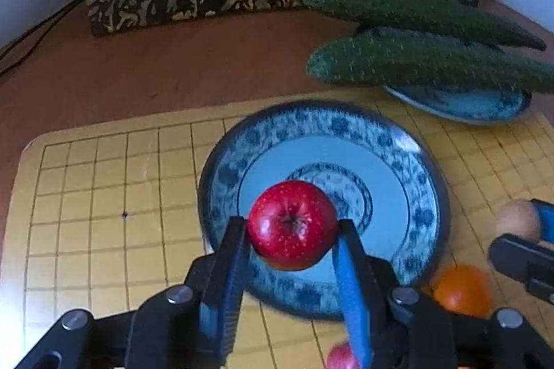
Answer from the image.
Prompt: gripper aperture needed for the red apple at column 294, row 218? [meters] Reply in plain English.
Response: Somewhere near 0.028m.

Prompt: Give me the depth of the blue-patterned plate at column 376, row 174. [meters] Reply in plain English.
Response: Roughly 0.220m.

